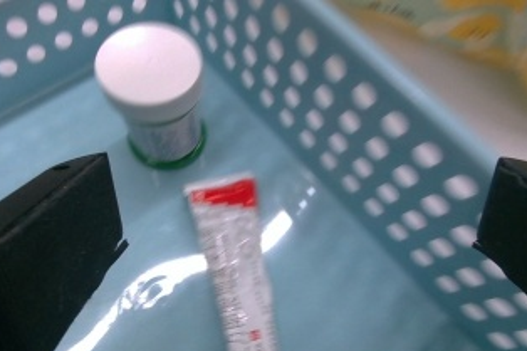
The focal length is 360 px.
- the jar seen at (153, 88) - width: 3.5 cm
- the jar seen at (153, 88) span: 6.1 cm
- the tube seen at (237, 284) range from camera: 15.2 cm
